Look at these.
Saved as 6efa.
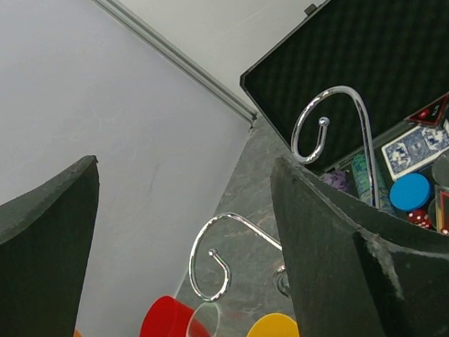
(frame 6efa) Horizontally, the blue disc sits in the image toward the right.
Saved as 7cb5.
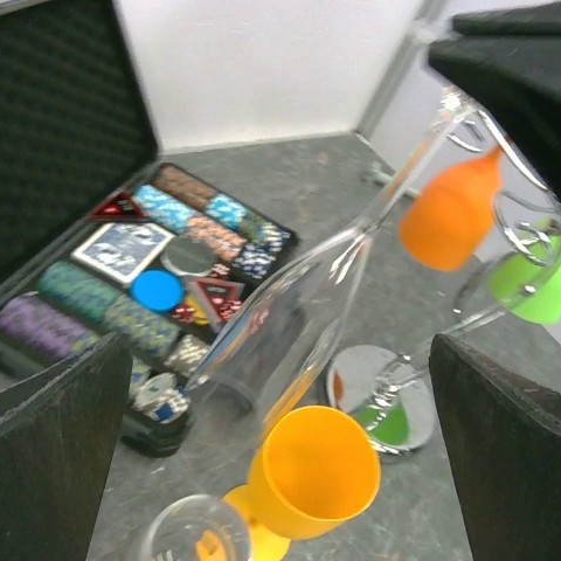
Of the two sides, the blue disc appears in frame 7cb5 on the left.
